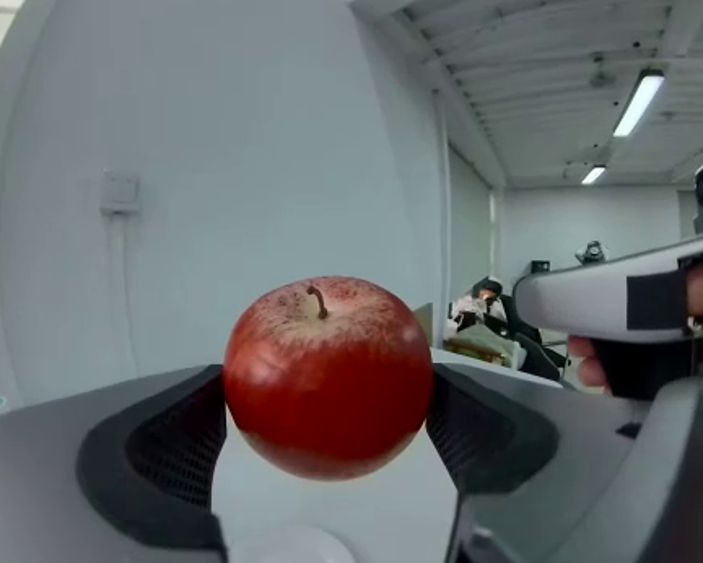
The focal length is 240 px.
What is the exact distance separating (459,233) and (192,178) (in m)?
2.86

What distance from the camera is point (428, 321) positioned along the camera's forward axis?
1.72 meters

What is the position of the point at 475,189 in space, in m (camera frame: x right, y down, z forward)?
(1.960, -1.375, 3.470)

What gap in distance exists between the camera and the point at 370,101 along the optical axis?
3.247 ft

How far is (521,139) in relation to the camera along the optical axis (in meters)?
2.79

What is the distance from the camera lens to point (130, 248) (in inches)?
16.28

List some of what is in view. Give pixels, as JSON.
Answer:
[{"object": "apple", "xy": [327, 376]}]

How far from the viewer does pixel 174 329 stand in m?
0.52

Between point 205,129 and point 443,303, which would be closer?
point 205,129

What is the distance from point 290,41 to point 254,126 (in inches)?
15.82

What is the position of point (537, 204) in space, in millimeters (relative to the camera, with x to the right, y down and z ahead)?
(4076, -1544, 4546)

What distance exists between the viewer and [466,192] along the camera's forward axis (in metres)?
2.97

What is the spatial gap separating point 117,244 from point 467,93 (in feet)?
9.50

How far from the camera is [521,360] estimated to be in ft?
4.77

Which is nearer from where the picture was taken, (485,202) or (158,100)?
(158,100)

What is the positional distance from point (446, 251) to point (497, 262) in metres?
3.95

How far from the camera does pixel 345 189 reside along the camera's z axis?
93.3cm

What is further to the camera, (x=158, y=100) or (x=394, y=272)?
(x=394, y=272)
